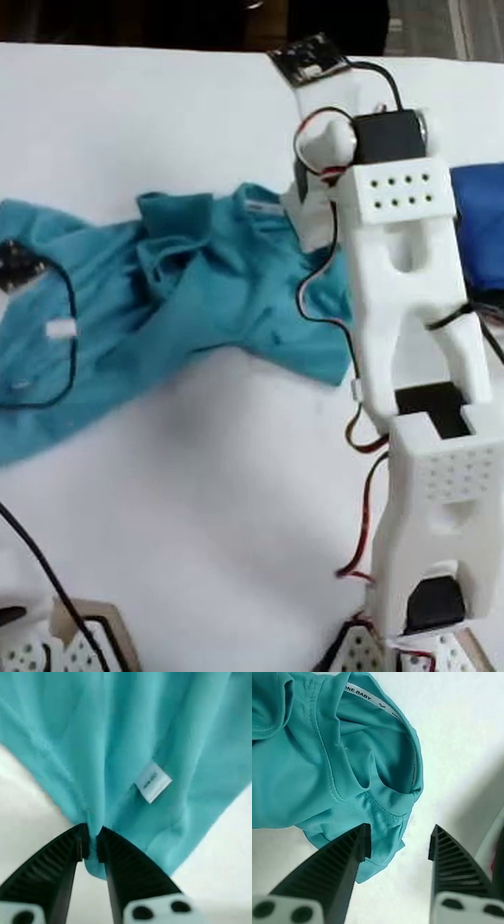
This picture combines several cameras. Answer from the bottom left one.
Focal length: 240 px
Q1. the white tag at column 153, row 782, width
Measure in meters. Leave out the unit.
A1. 0.017

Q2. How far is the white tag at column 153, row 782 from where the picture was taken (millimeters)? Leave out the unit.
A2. 129

